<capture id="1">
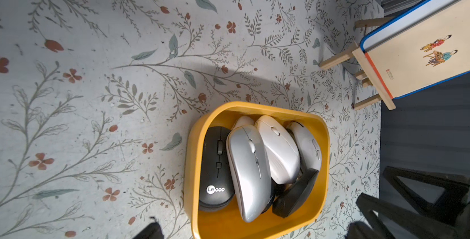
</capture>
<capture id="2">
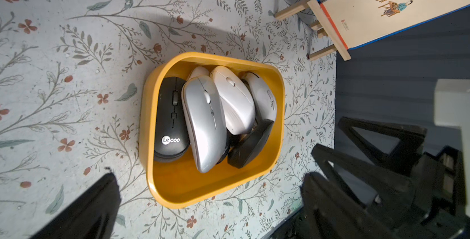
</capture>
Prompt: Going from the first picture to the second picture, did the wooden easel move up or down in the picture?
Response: up

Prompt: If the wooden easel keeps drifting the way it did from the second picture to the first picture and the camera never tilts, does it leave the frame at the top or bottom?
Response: bottom

